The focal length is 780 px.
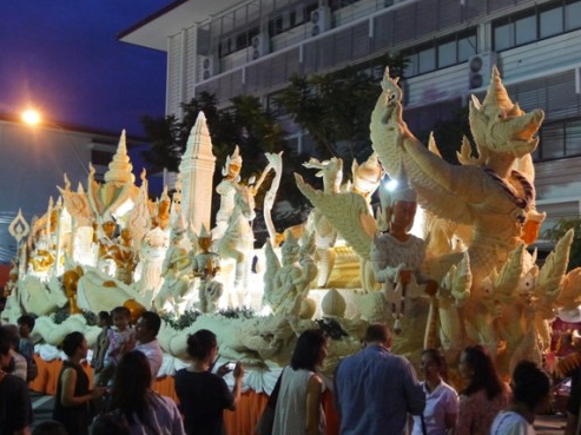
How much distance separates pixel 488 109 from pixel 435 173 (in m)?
1.08

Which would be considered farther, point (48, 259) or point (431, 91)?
point (431, 91)

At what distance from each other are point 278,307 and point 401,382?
4.60 m

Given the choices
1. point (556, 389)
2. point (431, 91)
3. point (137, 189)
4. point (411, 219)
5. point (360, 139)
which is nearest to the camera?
point (411, 219)

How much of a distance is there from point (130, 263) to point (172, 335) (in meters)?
3.34

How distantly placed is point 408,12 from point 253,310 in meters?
14.7

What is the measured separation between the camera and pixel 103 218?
1456cm

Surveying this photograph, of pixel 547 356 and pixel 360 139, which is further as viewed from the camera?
pixel 360 139

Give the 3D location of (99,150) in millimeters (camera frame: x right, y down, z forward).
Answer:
(-9825, -3457, 40328)

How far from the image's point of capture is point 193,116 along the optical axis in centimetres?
2226

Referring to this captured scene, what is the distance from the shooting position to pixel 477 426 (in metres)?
3.85

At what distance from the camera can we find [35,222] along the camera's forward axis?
687 inches

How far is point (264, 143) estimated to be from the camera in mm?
20266

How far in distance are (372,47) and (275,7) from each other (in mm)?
5475

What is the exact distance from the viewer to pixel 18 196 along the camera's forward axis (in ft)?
122

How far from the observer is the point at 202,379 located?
14.2 feet

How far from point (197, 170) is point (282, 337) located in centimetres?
605

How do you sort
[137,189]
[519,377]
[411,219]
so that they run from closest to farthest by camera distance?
1. [519,377]
2. [411,219]
3. [137,189]

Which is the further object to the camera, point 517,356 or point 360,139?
point 360,139

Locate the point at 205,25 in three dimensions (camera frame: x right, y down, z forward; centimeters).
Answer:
(-326, -739, 3010)

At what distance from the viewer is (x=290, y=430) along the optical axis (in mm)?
4138

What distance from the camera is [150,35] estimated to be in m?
31.6

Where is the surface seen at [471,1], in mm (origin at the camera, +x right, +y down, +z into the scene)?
(4885, -5805, 20972)
